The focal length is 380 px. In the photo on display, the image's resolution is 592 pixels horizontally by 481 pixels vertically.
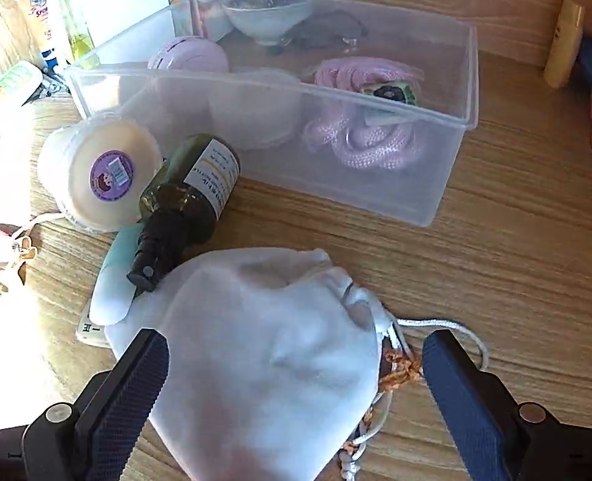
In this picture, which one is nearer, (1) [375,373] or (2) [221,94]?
(1) [375,373]

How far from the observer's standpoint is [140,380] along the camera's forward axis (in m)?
0.087

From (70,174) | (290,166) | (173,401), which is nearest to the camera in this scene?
(173,401)

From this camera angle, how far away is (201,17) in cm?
31.3

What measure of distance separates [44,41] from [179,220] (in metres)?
0.431

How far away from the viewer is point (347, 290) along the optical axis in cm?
14.2

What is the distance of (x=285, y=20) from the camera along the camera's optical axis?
28.8 cm

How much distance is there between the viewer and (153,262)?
156 millimetres

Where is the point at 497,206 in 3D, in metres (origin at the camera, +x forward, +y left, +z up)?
(0.209, -0.124, 0.020)

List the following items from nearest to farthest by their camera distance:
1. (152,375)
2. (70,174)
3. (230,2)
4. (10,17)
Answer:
1. (152,375)
2. (70,174)
3. (230,2)
4. (10,17)

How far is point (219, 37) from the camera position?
330 millimetres

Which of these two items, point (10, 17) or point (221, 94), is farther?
point (10, 17)

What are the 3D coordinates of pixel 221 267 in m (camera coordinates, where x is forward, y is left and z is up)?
(0.147, 0.029, -0.011)

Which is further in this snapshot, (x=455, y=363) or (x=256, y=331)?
(x=256, y=331)

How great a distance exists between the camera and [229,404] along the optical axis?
120 mm

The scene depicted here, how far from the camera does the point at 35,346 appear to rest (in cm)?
16.5

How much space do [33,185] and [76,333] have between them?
0.168m

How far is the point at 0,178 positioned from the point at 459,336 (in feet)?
1.234

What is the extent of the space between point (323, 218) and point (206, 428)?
0.130 metres

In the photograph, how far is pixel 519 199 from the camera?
21.2 centimetres

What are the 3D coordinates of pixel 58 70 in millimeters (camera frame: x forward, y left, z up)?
(393, 314, 224)

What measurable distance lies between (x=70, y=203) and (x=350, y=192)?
0.151 meters

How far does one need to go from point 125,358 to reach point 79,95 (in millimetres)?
220
